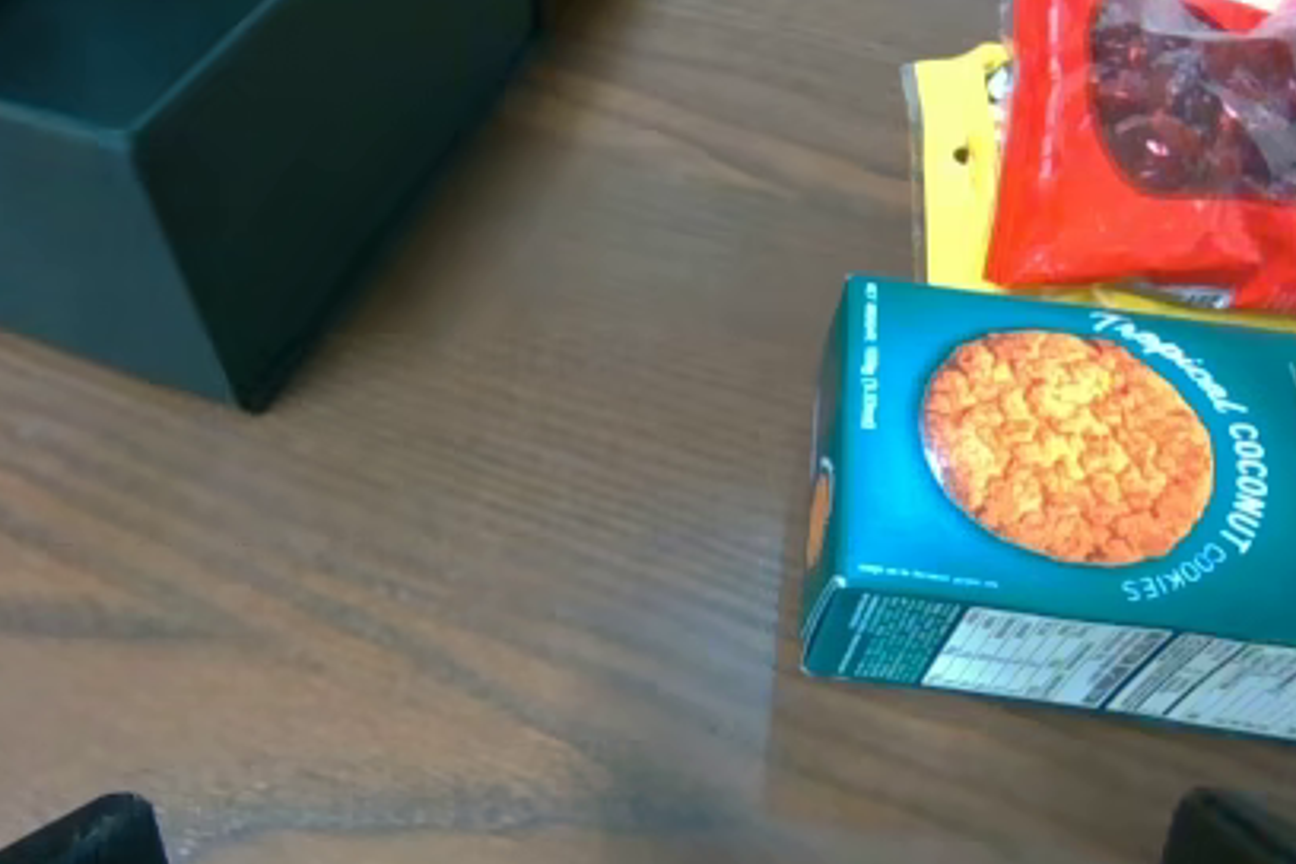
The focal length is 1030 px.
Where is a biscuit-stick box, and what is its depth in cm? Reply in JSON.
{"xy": [1205, 525], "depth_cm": 18.7}
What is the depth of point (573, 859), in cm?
19.5
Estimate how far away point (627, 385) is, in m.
0.26
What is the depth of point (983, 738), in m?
0.21
